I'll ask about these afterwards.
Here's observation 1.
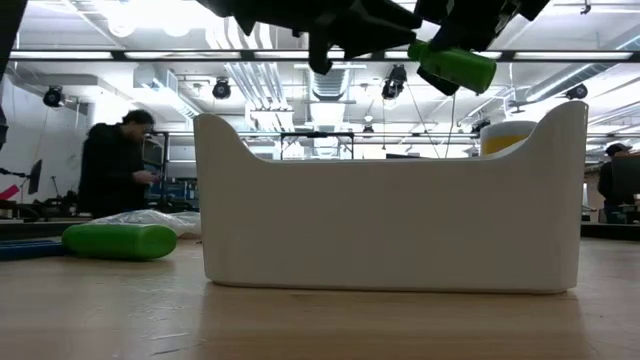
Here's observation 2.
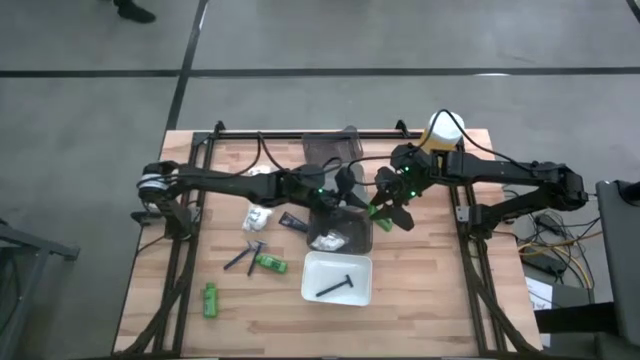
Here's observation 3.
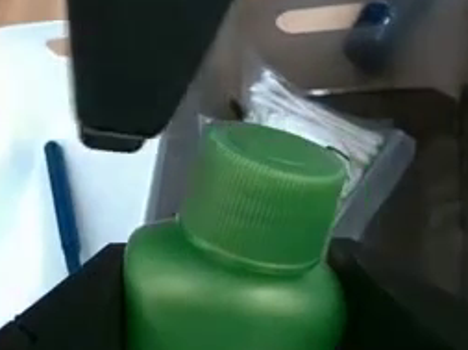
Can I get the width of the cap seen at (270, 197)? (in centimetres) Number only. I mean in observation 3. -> 2.2
